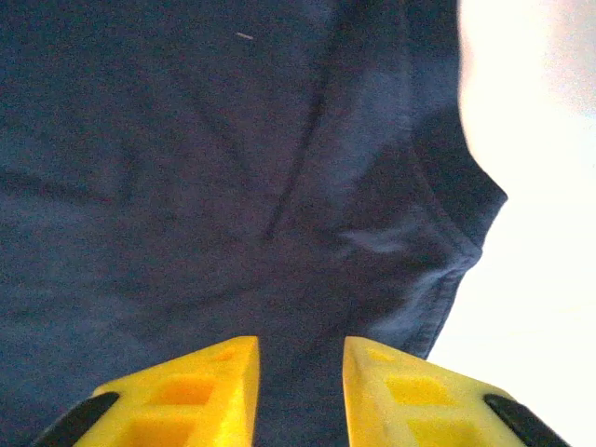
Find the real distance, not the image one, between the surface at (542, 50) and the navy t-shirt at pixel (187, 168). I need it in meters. It's about 0.177 meters.
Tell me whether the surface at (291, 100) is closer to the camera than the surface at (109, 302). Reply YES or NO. YES.
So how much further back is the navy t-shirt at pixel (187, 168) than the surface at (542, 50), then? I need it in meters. by 0.040 meters
